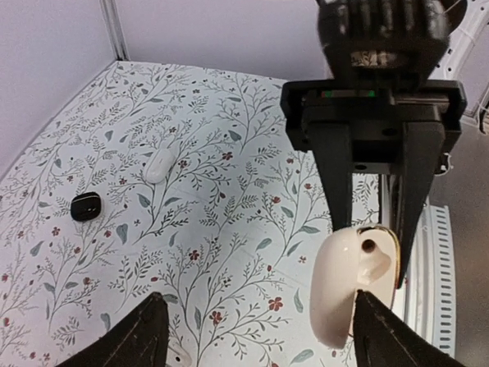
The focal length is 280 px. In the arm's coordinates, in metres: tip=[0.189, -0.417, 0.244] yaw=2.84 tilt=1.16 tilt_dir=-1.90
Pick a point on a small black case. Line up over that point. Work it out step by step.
Small black case: at (86, 206)
Where the gripper would land: (252, 348)
Error right in the image ≈ -0.254 m
Error up in the image ≈ 0.172 m
Image right, in the arm's axes = (cos(yaw), sin(yaw)) = (cos(2.84), sin(2.84)) = (-0.955, 0.297)
Image up, in the arm's axes = (-sin(yaw), cos(yaw)) = (-0.297, -0.955)
Move = error right × image right + error up × image up = -0.254 × (-0.955, 0.297) + 0.172 × (-0.297, -0.955) = (0.191, -0.240) m
New position = tip + move = (0.189, -0.417) + (0.191, -0.240) = (0.380, -0.657) m
Distance to move = √(0.191² + (-0.240)²) = 0.307 m
Lined up already (within 0.02 m)? 0.307 ≥ 0.02, so no
